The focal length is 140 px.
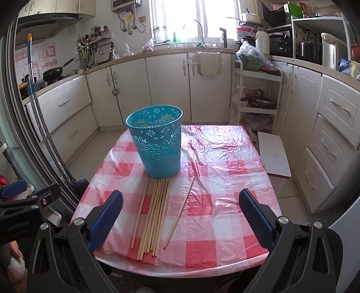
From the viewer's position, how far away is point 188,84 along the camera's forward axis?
1.161 m

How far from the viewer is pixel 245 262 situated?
0.538 ft

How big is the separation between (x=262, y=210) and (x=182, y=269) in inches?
7.92

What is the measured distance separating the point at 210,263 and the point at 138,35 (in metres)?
2.015

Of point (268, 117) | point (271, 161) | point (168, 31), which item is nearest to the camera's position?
point (271, 161)

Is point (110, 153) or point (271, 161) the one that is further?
point (271, 161)

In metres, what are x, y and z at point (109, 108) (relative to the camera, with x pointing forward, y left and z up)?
(1.370, 0.759, 0.418)

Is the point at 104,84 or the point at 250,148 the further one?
the point at 104,84

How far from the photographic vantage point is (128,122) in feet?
1.024

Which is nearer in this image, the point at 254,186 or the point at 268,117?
the point at 254,186

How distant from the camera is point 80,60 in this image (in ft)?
4.352

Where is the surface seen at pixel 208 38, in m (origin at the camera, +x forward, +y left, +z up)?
(1.327, -0.340, 1.311)

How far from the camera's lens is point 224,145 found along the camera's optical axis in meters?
0.461

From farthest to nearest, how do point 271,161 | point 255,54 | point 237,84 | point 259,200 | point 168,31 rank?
point 168,31
point 237,84
point 255,54
point 271,161
point 259,200

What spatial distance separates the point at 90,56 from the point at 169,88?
1296 millimetres

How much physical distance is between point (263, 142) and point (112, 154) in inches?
30.44

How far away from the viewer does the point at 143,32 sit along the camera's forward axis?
4.217 feet

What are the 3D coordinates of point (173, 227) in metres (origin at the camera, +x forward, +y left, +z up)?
(0.249, 0.014, -0.161)

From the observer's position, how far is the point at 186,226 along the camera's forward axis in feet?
0.822

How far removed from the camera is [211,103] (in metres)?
1.234

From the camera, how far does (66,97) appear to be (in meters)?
0.932

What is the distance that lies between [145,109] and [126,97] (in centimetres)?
108.7

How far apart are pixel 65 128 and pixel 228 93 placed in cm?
152.6
